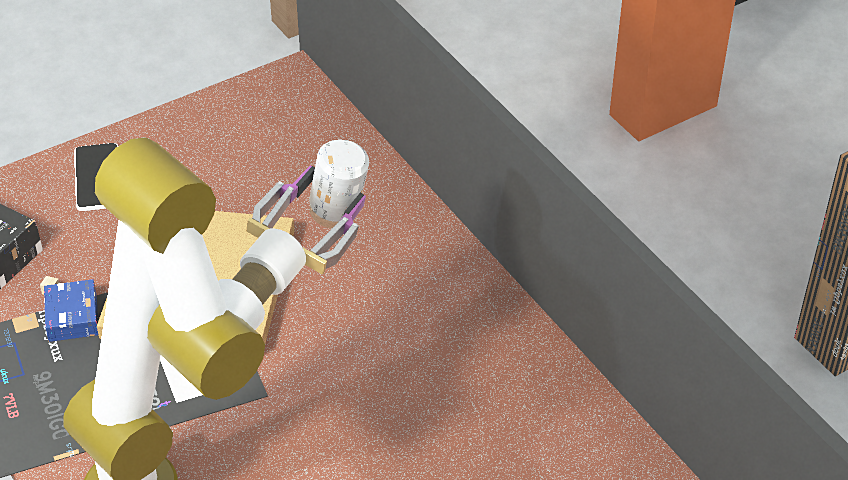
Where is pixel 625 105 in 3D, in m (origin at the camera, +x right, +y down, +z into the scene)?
(0.490, -0.327, 3.957)

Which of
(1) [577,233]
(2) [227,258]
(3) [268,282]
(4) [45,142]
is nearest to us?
(3) [268,282]

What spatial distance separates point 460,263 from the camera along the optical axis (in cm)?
242.8

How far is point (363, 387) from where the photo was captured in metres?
2.261

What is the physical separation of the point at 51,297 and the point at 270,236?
1.696 feet

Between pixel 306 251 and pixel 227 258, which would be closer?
pixel 306 251

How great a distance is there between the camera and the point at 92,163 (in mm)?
2566

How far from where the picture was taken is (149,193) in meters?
1.777

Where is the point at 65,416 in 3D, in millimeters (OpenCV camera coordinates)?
(-443, 218, 2012)

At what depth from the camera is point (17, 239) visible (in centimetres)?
237.7

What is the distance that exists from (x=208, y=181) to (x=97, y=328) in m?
0.352

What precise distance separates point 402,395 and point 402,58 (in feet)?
1.719

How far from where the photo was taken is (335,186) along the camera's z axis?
202.1 cm

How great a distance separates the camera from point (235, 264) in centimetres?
238.3

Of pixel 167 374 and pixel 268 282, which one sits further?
pixel 167 374

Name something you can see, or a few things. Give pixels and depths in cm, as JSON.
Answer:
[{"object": "jar", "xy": [337, 180], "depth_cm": 201.2}]

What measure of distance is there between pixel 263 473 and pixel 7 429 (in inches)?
14.10

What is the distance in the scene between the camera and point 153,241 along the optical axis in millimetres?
1792
